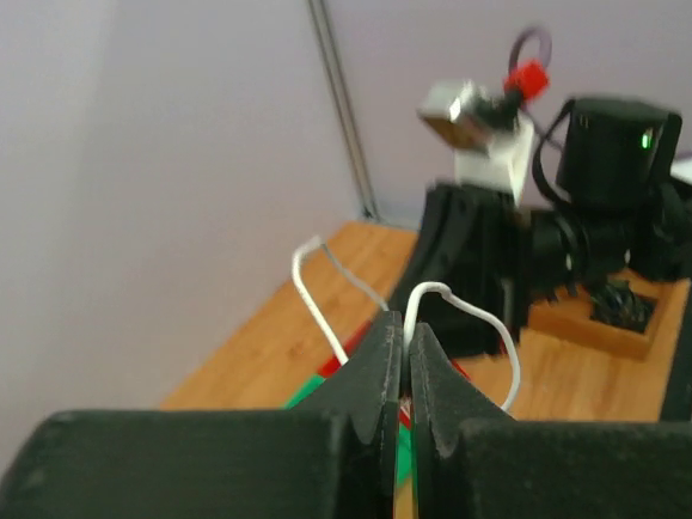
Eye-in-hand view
the point at <626, 274> range from camera:
29.8 inches
estimated depth of the point at <441, 176>:
41.8 inches
the point at <347, 246> depth (from camera):
43.1 inches
the point at <373, 146> distance from viewpoint:
44.1 inches
the point at <149, 38> depth estimate:
29.7 inches
